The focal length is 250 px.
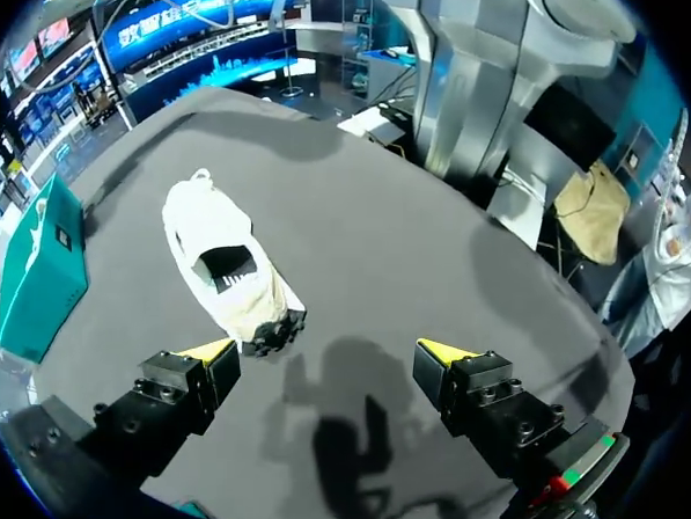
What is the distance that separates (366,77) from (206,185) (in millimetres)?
2377

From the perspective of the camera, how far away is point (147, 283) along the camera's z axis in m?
0.28

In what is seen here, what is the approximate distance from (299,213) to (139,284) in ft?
0.92

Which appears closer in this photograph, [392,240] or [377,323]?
[377,323]

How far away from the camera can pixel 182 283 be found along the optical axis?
0.935 feet

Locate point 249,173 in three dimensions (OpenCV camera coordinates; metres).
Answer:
(-0.168, -0.151, 0.388)

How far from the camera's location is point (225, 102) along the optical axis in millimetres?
548

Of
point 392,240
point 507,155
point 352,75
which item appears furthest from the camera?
point 352,75

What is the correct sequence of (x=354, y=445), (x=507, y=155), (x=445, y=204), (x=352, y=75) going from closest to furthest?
(x=354, y=445) → (x=445, y=204) → (x=507, y=155) → (x=352, y=75)

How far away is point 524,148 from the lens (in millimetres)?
764

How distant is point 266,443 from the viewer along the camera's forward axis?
20.0 cm

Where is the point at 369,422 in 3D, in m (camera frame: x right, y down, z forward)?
(0.027, 0.173, 0.219)

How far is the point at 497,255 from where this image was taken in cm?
32.4

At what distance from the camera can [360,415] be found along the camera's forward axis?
22.3 cm

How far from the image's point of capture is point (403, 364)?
0.25 metres

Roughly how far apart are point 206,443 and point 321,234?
311mm

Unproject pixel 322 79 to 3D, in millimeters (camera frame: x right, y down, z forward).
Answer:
(-267, -2199, 2400)

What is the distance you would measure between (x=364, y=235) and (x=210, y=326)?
9.19 inches

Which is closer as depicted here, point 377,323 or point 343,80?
point 377,323

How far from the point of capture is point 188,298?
275 mm

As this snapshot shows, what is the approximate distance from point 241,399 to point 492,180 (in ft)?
2.94

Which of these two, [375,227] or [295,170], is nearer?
[375,227]

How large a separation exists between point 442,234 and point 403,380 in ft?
0.69
